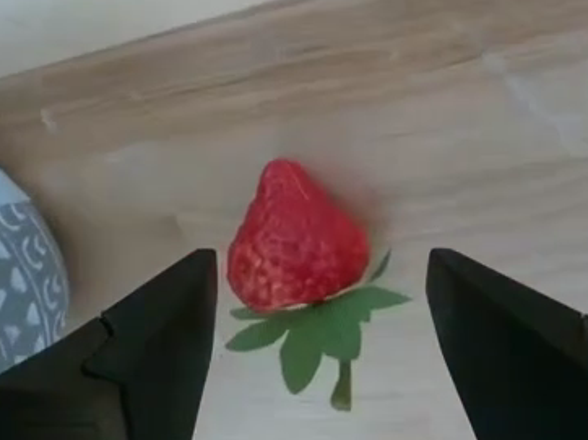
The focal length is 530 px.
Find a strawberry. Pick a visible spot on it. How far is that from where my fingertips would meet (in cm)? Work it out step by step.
Where the fingertips would meet: pixel (327, 276), depth ~ 11.0 cm
Strawberry: pixel (294, 244), depth ~ 11.2 cm
Ahead = object depth - fingertip depth = 11.2 - 11.0 = 0.2 cm
Right of the fingertips ~ -0.7 cm
Down from the fingertips ~ -0.6 cm
Straight-line distance = sqrt(ahead**2 + right**2 + down**2) = sqrt(0.2**2 + (-0.7)**2 + (-0.6)**2) = 0.9 cm
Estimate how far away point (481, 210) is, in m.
0.120
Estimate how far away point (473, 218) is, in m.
0.122
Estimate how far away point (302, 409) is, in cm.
16.5
